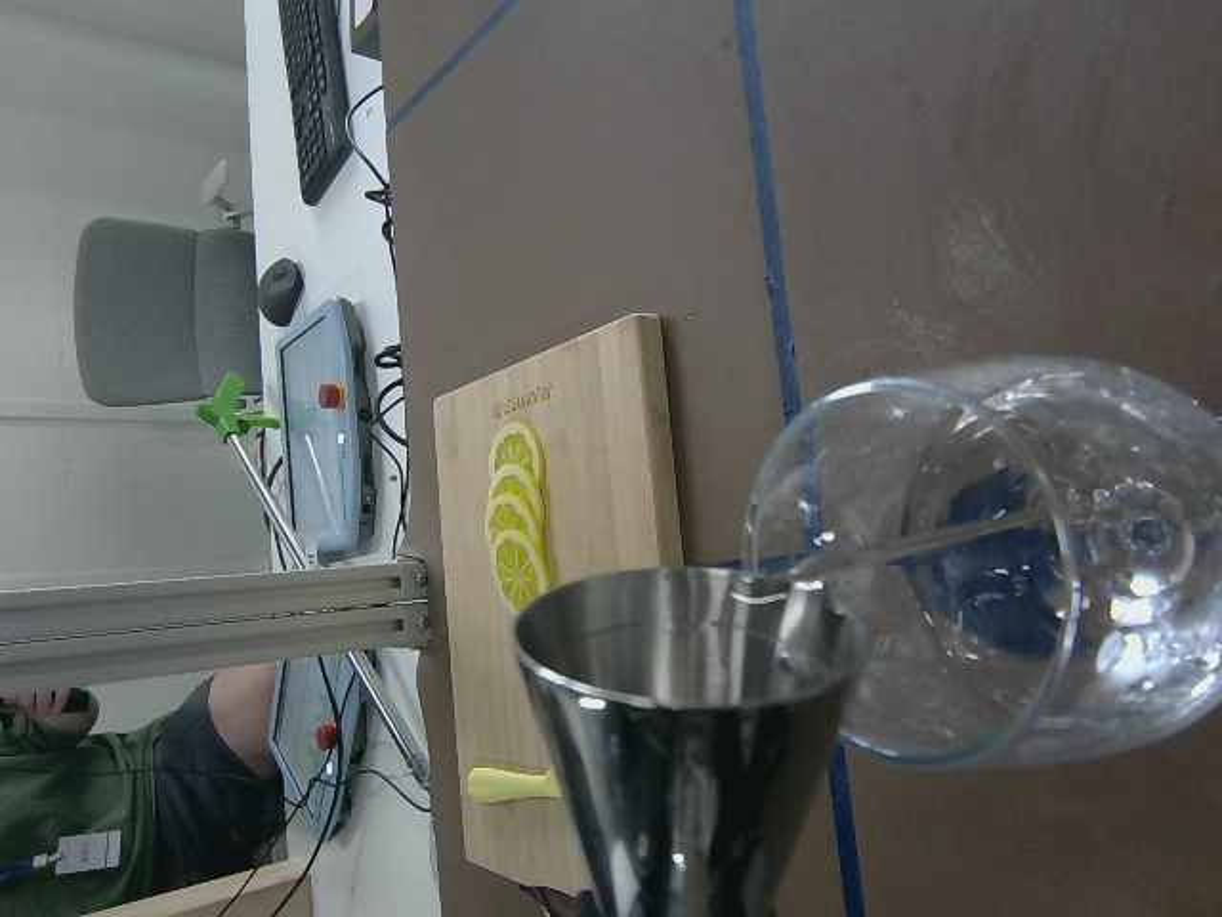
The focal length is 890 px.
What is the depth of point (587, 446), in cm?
51.5
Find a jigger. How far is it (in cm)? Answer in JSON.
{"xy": [652, 717], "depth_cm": 15.2}
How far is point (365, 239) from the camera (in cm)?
106.3
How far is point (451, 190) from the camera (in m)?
0.677
